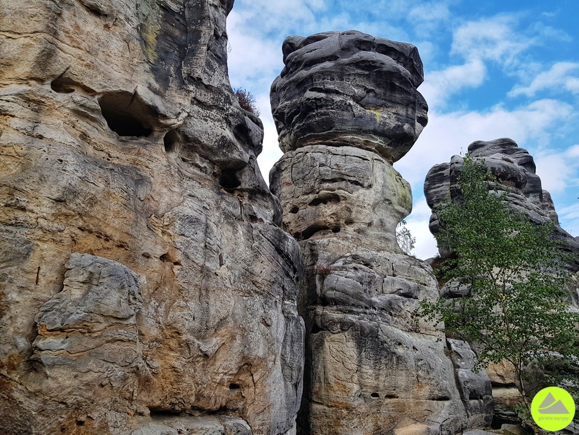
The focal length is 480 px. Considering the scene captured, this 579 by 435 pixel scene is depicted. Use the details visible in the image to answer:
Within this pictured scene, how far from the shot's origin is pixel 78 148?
757 centimetres

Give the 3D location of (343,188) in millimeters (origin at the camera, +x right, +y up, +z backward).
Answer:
(1817, 957, -16125)

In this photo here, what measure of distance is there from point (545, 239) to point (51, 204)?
13643 mm

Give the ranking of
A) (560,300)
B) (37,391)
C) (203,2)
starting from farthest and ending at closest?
(560,300)
(203,2)
(37,391)

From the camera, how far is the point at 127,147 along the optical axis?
28.3 ft

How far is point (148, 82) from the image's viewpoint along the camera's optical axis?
30.0ft

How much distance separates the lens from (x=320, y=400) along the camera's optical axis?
12.5 metres

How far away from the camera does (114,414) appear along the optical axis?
6.64 meters

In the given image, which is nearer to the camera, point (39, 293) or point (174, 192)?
point (39, 293)

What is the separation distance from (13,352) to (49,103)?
376 centimetres

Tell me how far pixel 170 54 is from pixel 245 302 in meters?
5.25

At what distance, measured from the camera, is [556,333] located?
12.5 meters

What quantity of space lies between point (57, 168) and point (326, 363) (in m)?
8.55

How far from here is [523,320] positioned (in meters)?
12.3

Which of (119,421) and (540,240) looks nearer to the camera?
(119,421)

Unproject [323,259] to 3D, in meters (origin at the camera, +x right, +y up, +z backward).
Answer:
(1.04, -1.29, -14.79)

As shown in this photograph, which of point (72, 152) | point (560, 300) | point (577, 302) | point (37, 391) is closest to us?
point (37, 391)

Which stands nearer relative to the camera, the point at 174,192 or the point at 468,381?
the point at 174,192

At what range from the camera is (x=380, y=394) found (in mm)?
12695

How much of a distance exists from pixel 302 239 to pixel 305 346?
4.00 meters

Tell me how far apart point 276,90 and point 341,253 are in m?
8.31

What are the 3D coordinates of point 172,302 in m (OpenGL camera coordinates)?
(-1.96, -1.43, -8.09)

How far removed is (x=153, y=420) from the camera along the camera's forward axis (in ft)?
24.7
